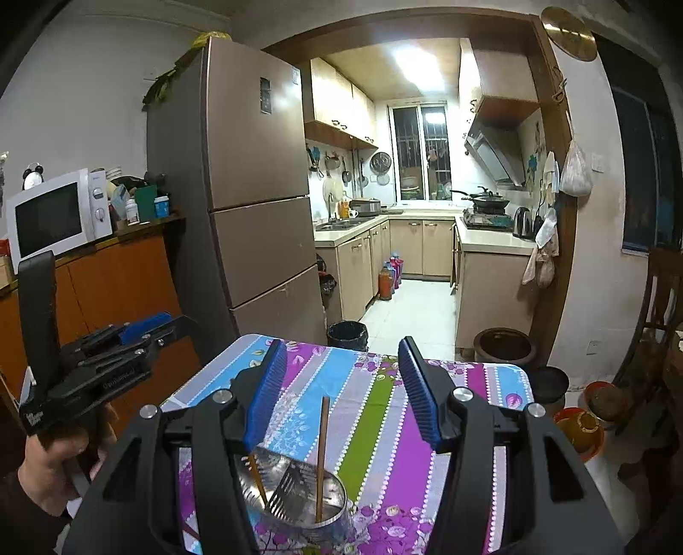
depth at the spot at (458, 411) = 6.9 cm
depth at the clay pot at (504, 348) = 132.7 cm
depth at the tall fridge at (247, 192) = 86.5 cm
